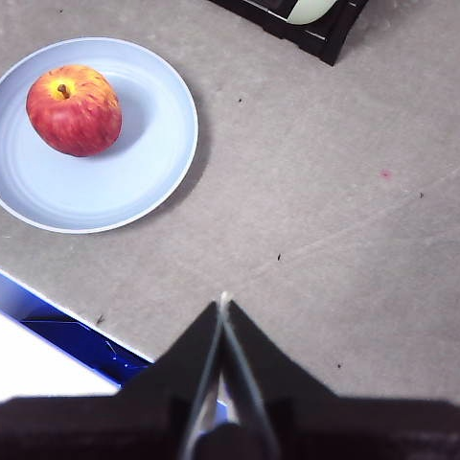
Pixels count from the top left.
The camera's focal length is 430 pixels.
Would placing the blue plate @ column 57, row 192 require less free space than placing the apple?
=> No
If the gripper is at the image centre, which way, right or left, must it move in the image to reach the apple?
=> Left
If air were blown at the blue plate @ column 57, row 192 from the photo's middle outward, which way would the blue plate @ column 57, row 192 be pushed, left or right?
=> Left
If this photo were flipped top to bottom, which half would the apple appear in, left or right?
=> Left
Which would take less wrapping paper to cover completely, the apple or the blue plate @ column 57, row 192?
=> The apple
